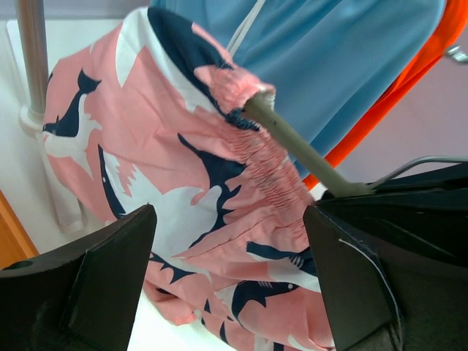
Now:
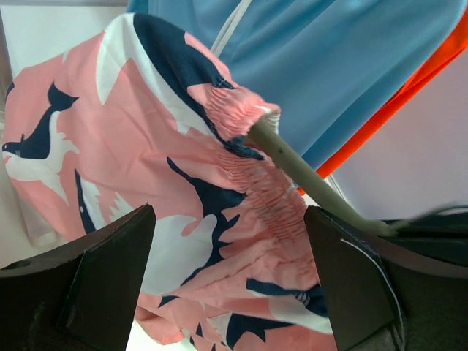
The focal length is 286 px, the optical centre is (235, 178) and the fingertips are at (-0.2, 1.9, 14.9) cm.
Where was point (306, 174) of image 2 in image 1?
[298, 144]
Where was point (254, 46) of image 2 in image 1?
[263, 50]
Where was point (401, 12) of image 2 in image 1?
[389, 17]
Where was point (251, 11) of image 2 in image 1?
[259, 20]
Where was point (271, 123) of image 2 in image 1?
[268, 102]
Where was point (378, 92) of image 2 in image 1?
[371, 89]
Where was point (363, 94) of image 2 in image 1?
[358, 91]
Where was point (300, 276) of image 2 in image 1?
[294, 239]
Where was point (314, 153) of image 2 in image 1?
[320, 142]
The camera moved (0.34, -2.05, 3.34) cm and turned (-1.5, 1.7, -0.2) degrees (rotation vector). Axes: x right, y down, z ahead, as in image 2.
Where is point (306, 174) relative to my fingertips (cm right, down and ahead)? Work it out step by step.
In image 1: (298, 144)
Lens distortion: small
With the camera's turn undone = (298, 144) rotated by (1.5, -1.7, 0.2) degrees = (289, 137)
Parallax in y = 137 - 174 = -37 px
Pixels from centre = 137 - 178 = -41 px
Depth = (focal length × move down - pixels from centre × move ahead) / parallax = (286 × (-2.05) - (-41) × 3.34) / (-37) = (-586.3 - (-136.94)) / (-37) = -449.36 / (-37) = 12.1 cm
Right of the camera = (x - centre x) × depth / focal length = (306 - 235) × 12.1 / 286 = 3.0 cm
Down from the camera = (y - centre y) × depth / focal length = (174 - 178) × 12.1 / 286 = -0.2 cm
From the fingertips = (right, down, depth) - fingertips = (3.0, -0.2, 12.1) - (-0.2, 1.9, 14.9) = (3.2, -2.1, -2.8) cm
Between the fingers? no
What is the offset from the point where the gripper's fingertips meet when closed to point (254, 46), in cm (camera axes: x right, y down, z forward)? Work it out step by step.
In image 1: (263, 50)
Lens distortion: small
With the camera's turn undone = (263, 50) rotated by (1.5, -1.7, 0.2) degrees = (255, 41)
Parallax in y = 41 - 46 = -5 px, too small to triangulate
Estimated depth ≈ 31.1 cm
Right of the camera = (x - centre x) × depth / focal length = (254 - 235) × 31.1 / 286 = 2.1 cm
Down from the camera = (y - centre y) × depth / focal length = (46 - 178) × 31.1 / 286 = -14.4 cm
From the fingertips = (right, down, depth) - fingertips = (2.1, -14.4, 31.1) - (-0.2, 1.9, 14.9) = (2.3, -16.3, 16.2) cm
Between the fingers? no
